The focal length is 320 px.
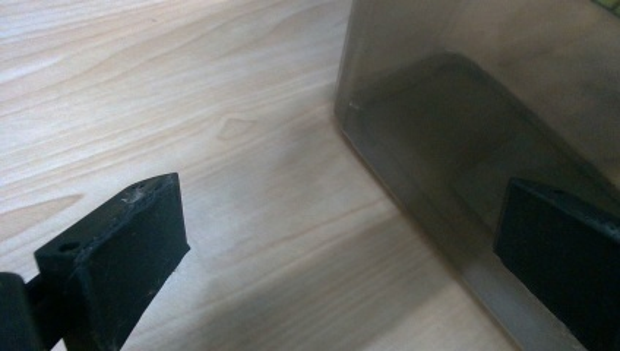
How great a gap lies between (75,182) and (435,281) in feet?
0.539

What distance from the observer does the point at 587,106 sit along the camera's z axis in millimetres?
69

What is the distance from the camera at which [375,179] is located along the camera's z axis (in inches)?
6.34

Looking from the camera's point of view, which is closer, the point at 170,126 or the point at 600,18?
the point at 600,18

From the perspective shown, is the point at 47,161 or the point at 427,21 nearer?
the point at 427,21

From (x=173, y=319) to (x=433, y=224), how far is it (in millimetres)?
113

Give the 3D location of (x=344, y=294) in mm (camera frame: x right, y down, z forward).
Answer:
(14, 50, 133)

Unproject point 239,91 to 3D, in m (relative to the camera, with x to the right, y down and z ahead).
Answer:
(-0.039, -0.046, 0.174)

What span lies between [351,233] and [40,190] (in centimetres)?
13.5

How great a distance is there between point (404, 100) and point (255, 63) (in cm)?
10.4

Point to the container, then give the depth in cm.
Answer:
(468, 110), 9.3 cm

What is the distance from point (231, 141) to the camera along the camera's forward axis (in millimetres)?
159

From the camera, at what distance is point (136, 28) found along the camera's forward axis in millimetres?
184

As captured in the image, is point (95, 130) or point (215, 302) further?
point (95, 130)

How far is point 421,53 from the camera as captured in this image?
0.322 ft

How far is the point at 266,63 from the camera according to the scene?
7.35 inches

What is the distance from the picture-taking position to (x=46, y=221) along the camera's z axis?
0.419 feet

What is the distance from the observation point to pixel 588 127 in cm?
7.0
